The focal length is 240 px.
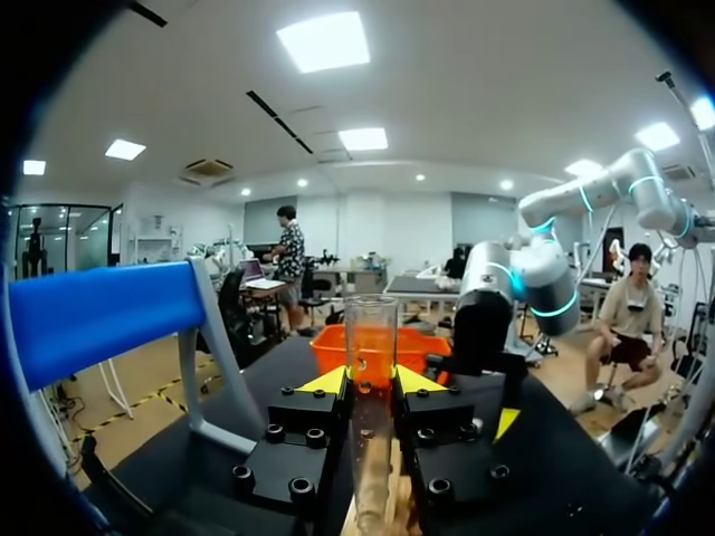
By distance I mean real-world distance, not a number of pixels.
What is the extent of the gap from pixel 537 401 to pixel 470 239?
535.0 centimetres

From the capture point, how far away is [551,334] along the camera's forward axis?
1.114ft

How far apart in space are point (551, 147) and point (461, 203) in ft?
9.493

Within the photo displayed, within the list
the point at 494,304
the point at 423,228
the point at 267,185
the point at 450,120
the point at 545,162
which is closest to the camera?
the point at 494,304

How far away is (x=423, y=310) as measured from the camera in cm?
407.1

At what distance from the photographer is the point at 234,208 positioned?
214.76 inches

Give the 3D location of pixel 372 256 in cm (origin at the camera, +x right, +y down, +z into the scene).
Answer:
(5.3, -41.5, 418.8)

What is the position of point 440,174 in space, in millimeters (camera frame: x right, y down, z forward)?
(1326, -1962, 3987)

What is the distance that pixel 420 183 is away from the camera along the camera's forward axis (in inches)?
182.73

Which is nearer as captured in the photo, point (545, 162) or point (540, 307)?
point (540, 307)

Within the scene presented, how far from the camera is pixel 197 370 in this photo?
169.1cm

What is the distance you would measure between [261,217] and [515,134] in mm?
5903

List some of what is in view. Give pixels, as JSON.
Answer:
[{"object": "clear test tube", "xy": [370, 369]}]

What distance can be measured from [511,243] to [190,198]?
226.70 inches

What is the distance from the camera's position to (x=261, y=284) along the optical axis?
80.74 inches

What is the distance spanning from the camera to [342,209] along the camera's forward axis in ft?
17.687

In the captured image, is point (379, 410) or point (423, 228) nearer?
point (379, 410)

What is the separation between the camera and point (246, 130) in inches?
87.48
